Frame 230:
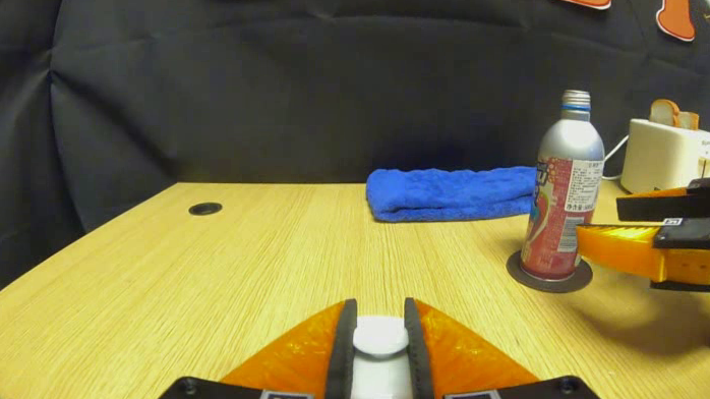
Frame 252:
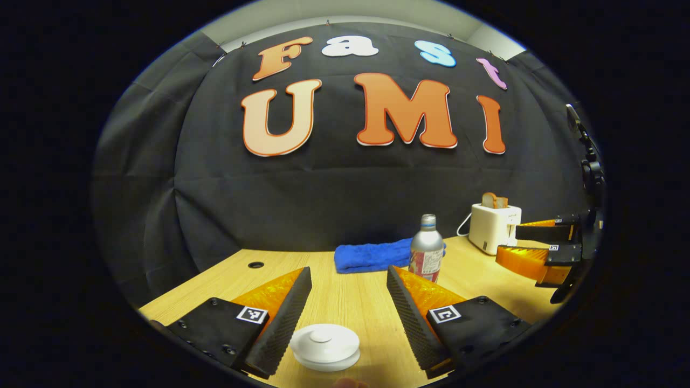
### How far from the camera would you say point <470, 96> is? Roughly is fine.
roughly 46 cm

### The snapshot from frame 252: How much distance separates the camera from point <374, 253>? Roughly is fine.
roughly 52 cm

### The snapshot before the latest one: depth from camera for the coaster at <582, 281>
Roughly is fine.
roughly 26 cm

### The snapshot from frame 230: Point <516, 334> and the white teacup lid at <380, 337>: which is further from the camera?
point <516, 334>

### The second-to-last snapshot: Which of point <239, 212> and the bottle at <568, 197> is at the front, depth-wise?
the bottle at <568, 197>

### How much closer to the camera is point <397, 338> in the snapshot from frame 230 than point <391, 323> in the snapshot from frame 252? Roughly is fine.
10 cm

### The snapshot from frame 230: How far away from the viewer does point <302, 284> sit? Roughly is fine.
roughly 31 cm

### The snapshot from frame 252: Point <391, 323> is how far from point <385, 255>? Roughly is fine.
roughly 29 cm

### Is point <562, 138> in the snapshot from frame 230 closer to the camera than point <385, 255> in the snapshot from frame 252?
yep

